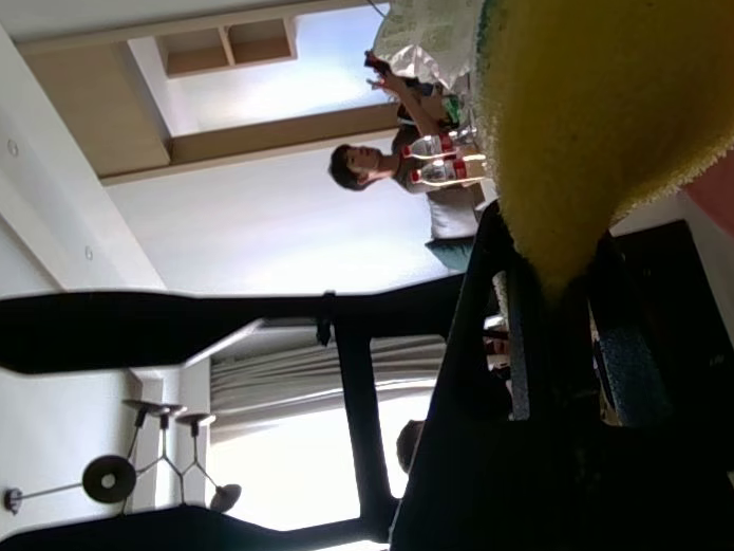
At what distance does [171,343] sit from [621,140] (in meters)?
0.18

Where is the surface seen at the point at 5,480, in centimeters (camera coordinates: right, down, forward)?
(-165.8, 94.8, 348.1)

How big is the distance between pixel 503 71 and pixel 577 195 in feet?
0.07

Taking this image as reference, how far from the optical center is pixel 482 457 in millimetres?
81

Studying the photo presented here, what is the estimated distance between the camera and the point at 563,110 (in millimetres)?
90

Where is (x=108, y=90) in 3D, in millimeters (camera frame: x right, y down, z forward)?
(-1307, -954, 3660)

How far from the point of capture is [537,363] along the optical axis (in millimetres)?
94

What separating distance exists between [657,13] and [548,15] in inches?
0.56

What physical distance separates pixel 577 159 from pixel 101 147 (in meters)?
4.15

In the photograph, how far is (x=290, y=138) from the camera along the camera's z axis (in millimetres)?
4069

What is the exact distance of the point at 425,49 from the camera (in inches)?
62.71

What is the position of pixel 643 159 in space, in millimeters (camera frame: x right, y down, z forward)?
(40, -17, 92)

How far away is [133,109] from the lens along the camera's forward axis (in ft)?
12.30

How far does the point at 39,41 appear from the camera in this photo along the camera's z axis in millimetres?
3430

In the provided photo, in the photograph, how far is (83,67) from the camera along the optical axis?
3.55m

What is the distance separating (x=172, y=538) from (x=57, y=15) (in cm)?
365.0

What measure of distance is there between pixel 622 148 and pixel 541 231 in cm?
1.7

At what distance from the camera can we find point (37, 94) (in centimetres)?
364.6
